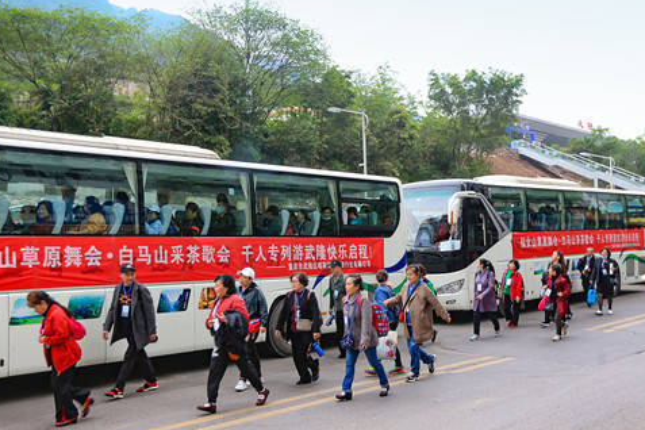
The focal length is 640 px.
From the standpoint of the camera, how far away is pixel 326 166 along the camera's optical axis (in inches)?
1764

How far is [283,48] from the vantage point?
1587 inches

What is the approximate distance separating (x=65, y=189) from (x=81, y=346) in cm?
207

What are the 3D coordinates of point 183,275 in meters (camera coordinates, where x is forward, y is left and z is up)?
(9.46, 2.05, -0.89)

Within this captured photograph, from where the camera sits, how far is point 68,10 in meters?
33.9

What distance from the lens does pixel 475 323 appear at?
41.0ft

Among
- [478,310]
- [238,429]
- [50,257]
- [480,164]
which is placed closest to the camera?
[238,429]

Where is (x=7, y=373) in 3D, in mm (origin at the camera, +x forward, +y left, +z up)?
(7826, 3856, -1945)

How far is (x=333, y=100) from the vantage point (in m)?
43.5

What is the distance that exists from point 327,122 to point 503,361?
118 feet

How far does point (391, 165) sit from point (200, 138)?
53.6 ft

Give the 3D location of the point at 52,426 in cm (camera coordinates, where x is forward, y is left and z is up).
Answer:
(664, 282, -220)

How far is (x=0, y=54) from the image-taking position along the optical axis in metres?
32.2

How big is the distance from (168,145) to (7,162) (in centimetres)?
258

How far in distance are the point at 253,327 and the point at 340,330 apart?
3397 millimetres

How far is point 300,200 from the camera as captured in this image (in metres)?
11.2

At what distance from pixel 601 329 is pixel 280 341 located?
682 cm

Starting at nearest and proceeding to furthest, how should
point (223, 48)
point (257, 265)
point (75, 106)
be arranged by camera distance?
point (257, 265)
point (75, 106)
point (223, 48)

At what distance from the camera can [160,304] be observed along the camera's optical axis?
9215 millimetres

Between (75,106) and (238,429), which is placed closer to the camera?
(238,429)

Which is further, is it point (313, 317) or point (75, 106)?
point (75, 106)

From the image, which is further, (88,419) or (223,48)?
(223,48)

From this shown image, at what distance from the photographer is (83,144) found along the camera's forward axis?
8.97 m
